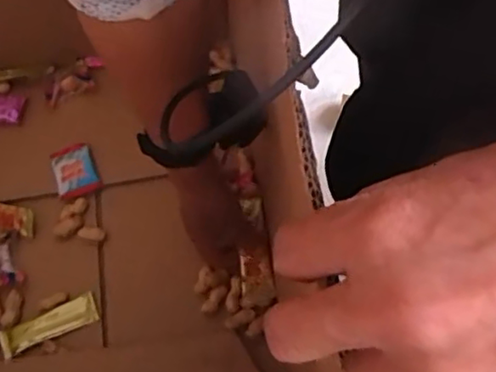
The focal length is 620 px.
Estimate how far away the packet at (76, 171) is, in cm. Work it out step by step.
Edges: (67, 147), (83, 196)
Real span ≈ 5.7 cm
Span in the image = √((83 − 67)² + (196 − 147)²) = 52 px
Distance from the camera = focal length × real span / span in the image = 620 × 5.7 / 52 = 68.0 cm
